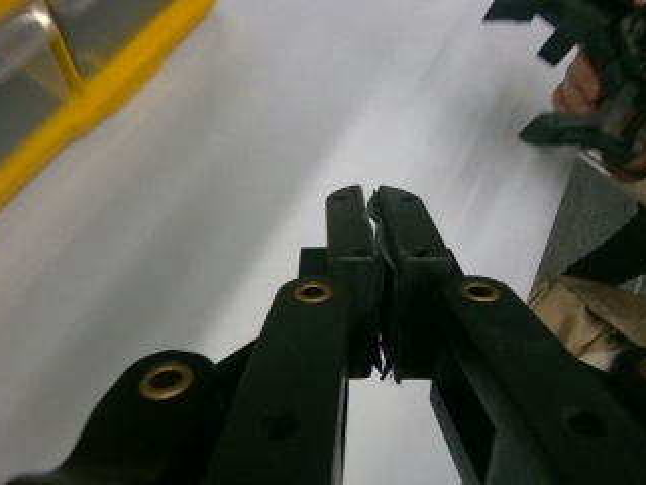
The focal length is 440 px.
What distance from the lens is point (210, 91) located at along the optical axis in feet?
1.09

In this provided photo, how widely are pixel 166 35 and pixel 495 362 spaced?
0.33 metres

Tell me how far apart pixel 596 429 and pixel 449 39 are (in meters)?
0.42

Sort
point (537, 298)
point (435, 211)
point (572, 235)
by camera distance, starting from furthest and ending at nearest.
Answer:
point (572, 235) → point (537, 298) → point (435, 211)

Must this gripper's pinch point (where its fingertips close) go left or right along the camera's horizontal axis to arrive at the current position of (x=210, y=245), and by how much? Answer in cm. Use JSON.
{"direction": "left", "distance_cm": 8.5}

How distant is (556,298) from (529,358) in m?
0.51

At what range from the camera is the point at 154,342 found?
0.27 metres

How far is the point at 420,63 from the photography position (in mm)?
390

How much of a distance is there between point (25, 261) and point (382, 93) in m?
0.29

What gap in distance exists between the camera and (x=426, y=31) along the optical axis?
15.85 inches

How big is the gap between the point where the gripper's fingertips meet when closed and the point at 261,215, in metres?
0.21

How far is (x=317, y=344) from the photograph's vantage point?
6.5 cm

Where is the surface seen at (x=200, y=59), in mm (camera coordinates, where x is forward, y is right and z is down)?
(340, -93, -140)

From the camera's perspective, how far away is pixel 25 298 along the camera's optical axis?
0.27 m

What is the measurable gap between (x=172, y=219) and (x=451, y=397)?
0.26 meters

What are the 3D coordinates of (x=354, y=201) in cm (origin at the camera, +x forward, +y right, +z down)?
(11.4, 0.8, -1.1)

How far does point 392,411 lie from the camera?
29.4 cm

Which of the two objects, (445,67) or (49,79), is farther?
(445,67)

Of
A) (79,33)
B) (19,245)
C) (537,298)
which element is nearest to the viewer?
(79,33)

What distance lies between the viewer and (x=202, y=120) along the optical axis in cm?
32.5

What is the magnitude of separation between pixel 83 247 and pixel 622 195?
1467 mm

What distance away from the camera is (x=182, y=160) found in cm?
31.3

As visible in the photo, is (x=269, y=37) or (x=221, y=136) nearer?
(x=221, y=136)

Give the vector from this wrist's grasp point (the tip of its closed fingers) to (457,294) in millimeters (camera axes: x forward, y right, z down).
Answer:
(-32, 14, 14)

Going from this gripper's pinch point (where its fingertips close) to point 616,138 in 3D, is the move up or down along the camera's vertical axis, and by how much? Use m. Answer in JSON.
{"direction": "up", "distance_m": 0.061}

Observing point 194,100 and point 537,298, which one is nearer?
point 194,100

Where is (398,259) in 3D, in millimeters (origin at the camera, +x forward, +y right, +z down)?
(88, 15, 3)
